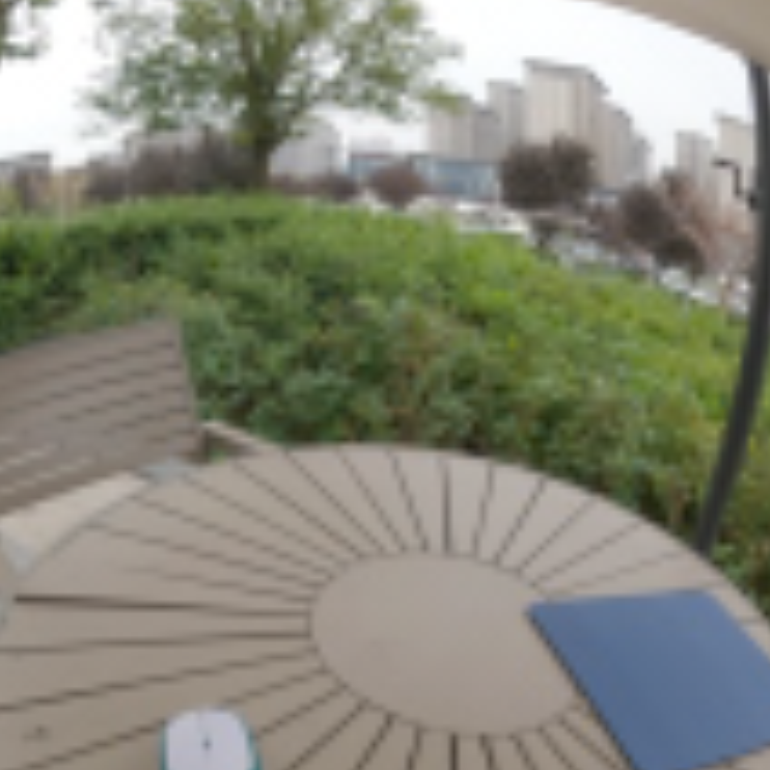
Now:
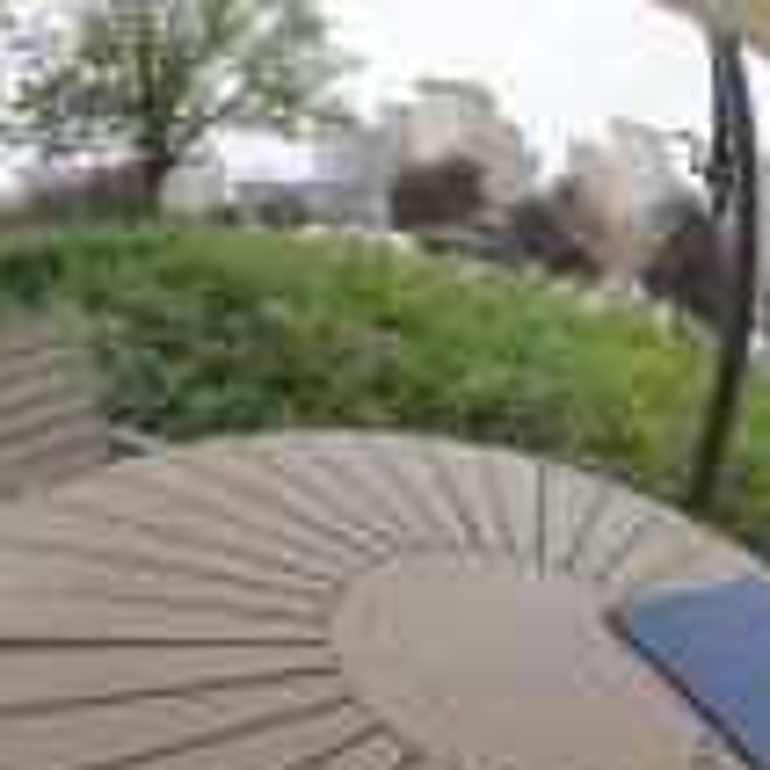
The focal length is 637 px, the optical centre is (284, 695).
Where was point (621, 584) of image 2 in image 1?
[558, 587]
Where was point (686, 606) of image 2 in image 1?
[609, 607]
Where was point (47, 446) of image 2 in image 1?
[147, 435]
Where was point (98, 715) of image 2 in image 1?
[157, 651]
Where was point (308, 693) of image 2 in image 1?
[287, 647]
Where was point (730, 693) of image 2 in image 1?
[611, 676]
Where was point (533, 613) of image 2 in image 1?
[467, 605]
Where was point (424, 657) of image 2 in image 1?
[371, 630]
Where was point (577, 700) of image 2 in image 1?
[472, 667]
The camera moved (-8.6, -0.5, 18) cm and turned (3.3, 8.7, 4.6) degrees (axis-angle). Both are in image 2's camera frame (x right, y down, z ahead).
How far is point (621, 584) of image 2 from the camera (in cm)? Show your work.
In image 1: (558, 587)
Lens distortion: too large to triangulate
Depth by eye ≈ 42.0 cm
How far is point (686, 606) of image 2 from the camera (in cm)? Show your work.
In image 1: (609, 607)
Lens distortion: too large to triangulate
Depth by eye ≈ 39.9 cm
